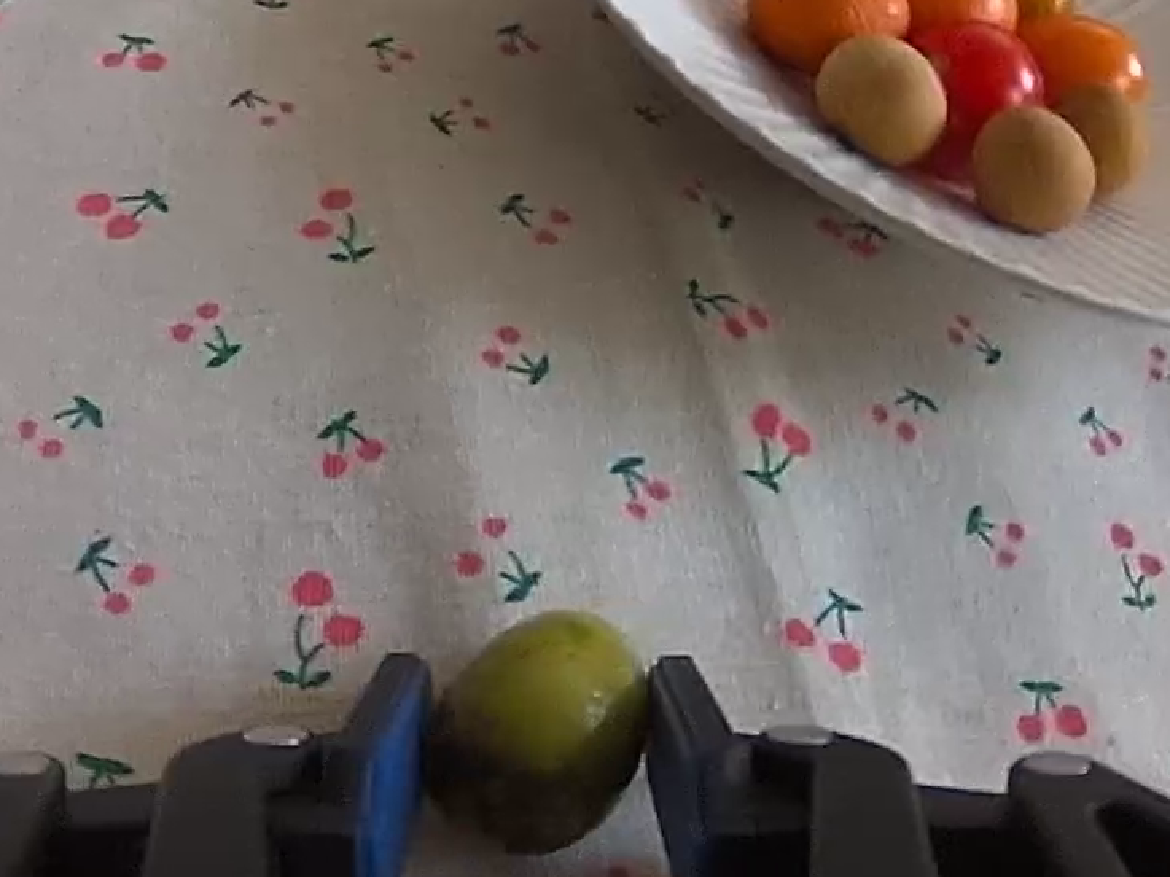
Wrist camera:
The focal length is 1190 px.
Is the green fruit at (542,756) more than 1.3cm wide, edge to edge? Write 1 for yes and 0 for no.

1

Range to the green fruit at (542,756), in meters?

0.14m.

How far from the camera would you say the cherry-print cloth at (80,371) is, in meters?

0.19m.

